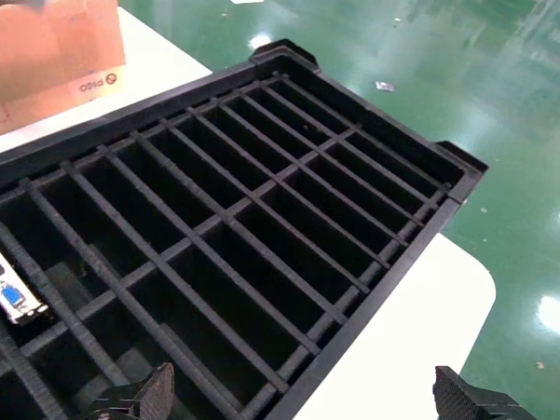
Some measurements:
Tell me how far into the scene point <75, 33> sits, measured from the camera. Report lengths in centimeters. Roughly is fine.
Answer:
about 52 cm
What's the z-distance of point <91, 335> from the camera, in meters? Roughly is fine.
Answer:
about 0.27 m
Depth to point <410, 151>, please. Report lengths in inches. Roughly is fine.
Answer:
about 18 in
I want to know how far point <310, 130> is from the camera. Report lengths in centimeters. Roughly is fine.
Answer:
about 48 cm
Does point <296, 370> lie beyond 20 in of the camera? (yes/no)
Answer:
no
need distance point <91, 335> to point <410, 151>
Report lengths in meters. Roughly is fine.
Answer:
about 0.40 m
